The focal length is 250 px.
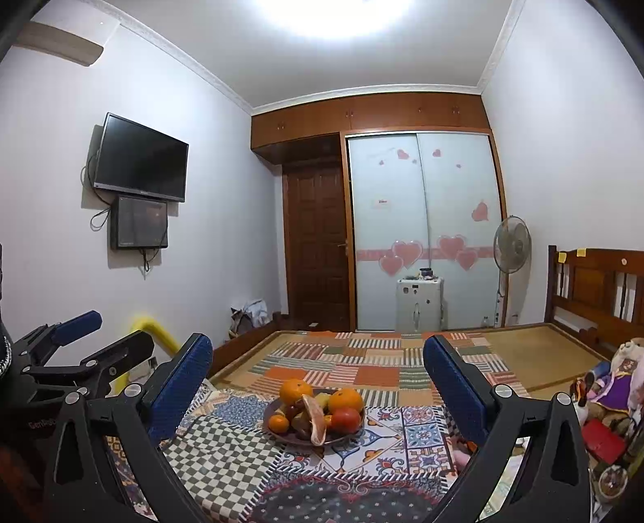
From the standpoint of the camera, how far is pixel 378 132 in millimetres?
2195

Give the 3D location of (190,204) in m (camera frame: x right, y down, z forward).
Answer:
(-0.977, -0.428, 1.676)

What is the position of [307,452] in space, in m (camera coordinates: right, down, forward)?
(-0.023, 0.319, 0.333)

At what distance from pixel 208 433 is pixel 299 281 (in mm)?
2787

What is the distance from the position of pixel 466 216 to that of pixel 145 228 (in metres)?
2.505

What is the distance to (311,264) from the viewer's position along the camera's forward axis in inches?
121.70

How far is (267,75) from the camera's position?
6.139ft

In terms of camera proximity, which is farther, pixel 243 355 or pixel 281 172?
pixel 281 172

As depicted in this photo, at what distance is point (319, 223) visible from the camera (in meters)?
3.044

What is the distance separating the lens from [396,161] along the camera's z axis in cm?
219.8

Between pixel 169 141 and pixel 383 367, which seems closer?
pixel 383 367

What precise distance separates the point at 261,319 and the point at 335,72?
2.403 m

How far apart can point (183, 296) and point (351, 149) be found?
1988 mm

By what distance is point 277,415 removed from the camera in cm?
38.5

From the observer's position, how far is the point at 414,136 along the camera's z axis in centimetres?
212.8

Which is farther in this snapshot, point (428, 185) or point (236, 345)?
point (428, 185)

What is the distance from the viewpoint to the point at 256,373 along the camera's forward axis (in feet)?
3.315

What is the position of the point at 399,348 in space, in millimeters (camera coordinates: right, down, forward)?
(406, 450, 1215)

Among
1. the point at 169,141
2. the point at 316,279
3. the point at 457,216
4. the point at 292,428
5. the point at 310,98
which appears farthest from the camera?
the point at 316,279

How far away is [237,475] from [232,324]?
198.9 cm

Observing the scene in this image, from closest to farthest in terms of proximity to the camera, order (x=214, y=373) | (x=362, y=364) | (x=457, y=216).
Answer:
(x=214, y=373) < (x=362, y=364) < (x=457, y=216)

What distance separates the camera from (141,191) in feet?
3.728

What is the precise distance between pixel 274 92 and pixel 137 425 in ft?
9.364
